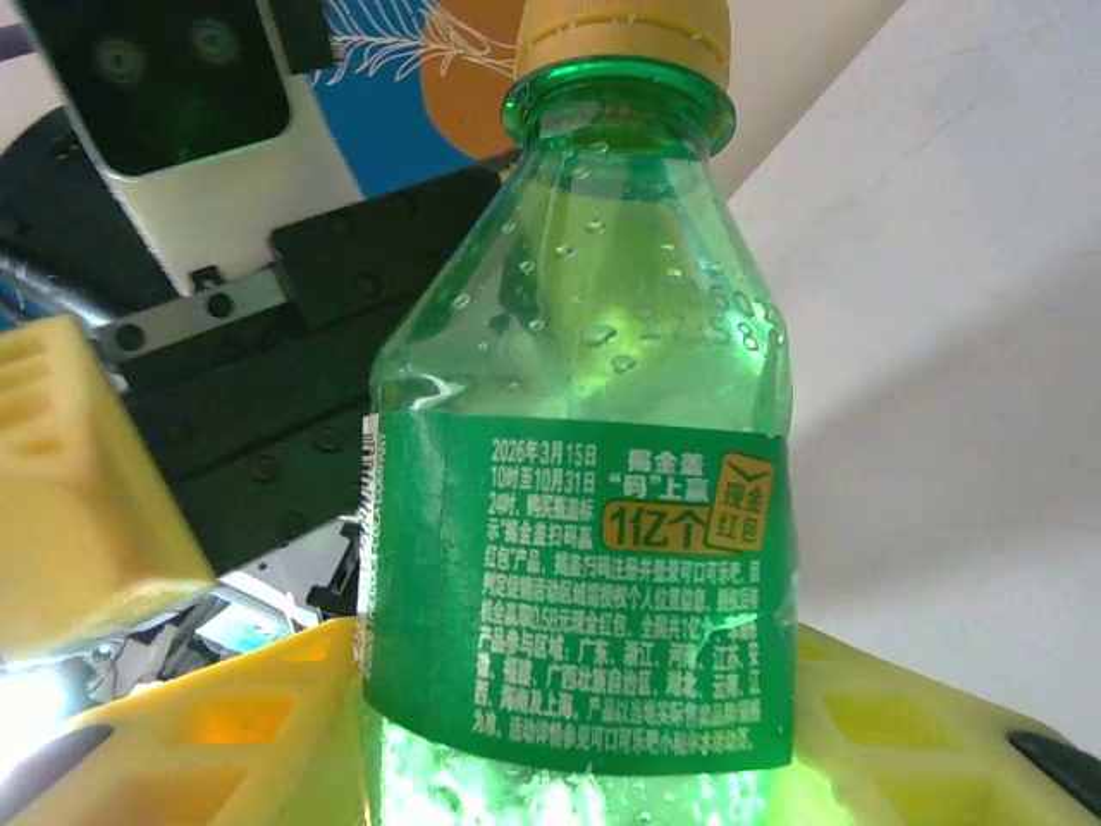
Input: The green label — real length (cm)? Number only.
Output: 4.5
Input: How far away from the viewer does the yellow cap @ (x=685, y=33) sit (cm)? Number only.
Output: 8.2
Input: For a two-finger grasp, how wide is the green label (cm)? Number only.
Output: 3.0
Input: The yellow cap @ (x=685, y=33) and the green label @ (x=578, y=601): distance (cm)? Number only.
Output: 6.9
Input: What depth does the camera see the green label at (cm)? Number only.
Output: 5.9
